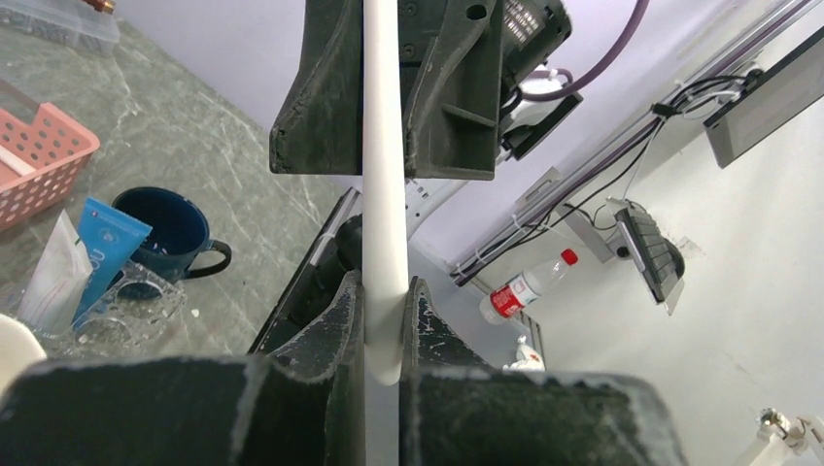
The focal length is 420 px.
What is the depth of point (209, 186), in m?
0.606
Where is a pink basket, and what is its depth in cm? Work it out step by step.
Position in the image: (52, 143)
Edges: (50, 103), (50, 206)
Size in pixels = 206 - 103 = 103 px
Physical size ~ 10.2 cm
Depth = focal length * physical size / size in pixels = 420 * 10.2 / 103 = 41.6 cm
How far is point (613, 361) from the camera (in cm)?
125.6
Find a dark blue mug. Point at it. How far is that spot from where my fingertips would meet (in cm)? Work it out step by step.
Where the fingertips would meet: at (393, 285), depth ~ 14.9 cm
Dark blue mug: at (179, 240), depth ~ 46.3 cm
Ahead = object depth - fingertip depth = 46.3 - 14.9 = 31.4 cm
Right of the fingertips ~ -25.1 cm
Down from the fingertips ~ -1.2 cm
Total distance = sqrt(ahead**2 + right**2 + down**2) = sqrt(31.4**2 + (-25.1)**2 + (-1.2)**2) = 40.2 cm
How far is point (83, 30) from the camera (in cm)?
58.9
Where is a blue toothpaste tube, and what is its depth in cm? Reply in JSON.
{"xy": [113, 233], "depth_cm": 31.1}
